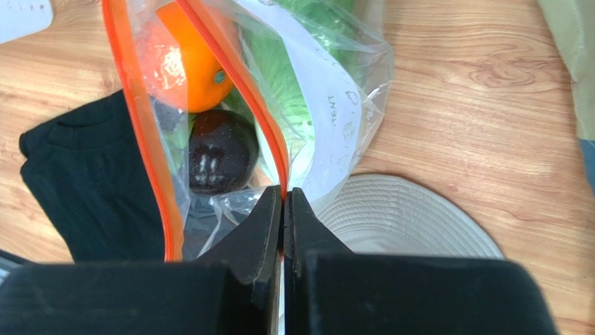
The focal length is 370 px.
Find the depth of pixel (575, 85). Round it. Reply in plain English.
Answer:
From where the picture was taken, pixel (575, 85) is about 26cm away.
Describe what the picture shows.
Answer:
A dark gripper is at the orange-edged opening of a clear plastic bag holding colourful produce-like items, on a wood-grain surface with a black cloth and a pale round ribbed object nearby.
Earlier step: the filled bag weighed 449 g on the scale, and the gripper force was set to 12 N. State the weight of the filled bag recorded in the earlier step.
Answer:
The filled bag weighed 449 g.
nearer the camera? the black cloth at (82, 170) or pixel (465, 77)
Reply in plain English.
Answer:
Of pixel (465, 77) and the black cloth at (82, 170), the one nearer the lens is pixel (465, 77).
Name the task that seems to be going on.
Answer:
Handling a bag of produce
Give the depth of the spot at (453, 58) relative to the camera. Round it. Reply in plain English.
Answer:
The distance between the lens and the spot at (453, 58) is 30cm.
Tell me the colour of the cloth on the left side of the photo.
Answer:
The cloth is black.
